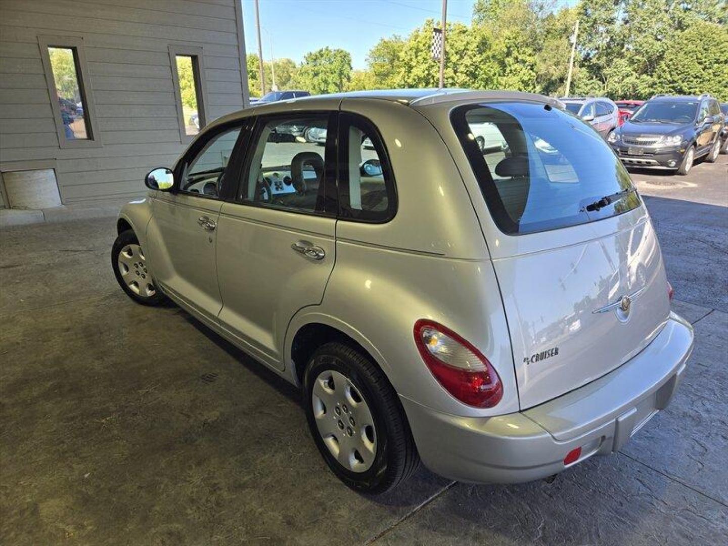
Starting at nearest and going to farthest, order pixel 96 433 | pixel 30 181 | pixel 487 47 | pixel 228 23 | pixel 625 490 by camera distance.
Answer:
1. pixel 625 490
2. pixel 96 433
3. pixel 30 181
4. pixel 228 23
5. pixel 487 47

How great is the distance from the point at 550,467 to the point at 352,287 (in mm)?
984

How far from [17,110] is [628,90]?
39.7m

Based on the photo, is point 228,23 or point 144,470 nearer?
point 144,470

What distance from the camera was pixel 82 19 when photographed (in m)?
7.54

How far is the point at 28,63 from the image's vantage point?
7250 mm

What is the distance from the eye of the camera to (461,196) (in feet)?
5.86

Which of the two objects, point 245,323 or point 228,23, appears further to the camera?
point 228,23

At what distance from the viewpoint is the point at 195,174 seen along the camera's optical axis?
3471mm

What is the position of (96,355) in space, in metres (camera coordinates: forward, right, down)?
(3.47, -1.88, 0.58)

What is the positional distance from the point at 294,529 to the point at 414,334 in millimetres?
991

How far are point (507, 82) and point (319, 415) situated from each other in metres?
40.2

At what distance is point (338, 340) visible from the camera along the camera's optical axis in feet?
7.13

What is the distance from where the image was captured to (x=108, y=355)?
3480mm

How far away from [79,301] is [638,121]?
41.4ft

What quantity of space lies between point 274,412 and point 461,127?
186 centimetres

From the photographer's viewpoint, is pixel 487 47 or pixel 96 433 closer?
pixel 96 433

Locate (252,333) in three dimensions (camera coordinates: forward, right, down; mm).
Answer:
(2760, -624, 341)

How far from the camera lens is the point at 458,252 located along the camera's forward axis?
1730mm

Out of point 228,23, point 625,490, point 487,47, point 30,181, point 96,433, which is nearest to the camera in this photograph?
point 625,490

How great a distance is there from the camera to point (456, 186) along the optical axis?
5.90 ft

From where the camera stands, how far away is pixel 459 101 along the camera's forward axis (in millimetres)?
2088

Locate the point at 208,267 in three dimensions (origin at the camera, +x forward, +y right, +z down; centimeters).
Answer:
(308, -97, -3)
